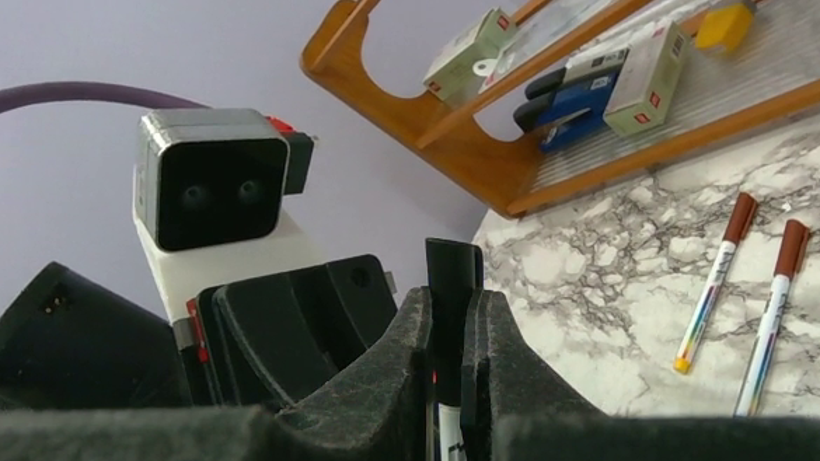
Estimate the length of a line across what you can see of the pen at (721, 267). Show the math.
Real span ≈ 13.8 cm
Edges: (680, 372), (750, 196)
Apparent span = √((750 − 680)² + (372 − 196)²) = 189 px
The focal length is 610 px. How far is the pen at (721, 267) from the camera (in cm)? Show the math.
Depth = focal length × real span / apparent span = 610 × 13.8 / 189 = 44.5 cm
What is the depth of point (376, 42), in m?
0.81
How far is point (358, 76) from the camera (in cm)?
64.0
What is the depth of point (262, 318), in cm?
18.1
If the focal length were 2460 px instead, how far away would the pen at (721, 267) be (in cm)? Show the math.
Depth = focal length × real span / apparent span = 2460 × 13.8 / 189 = 179.6 cm
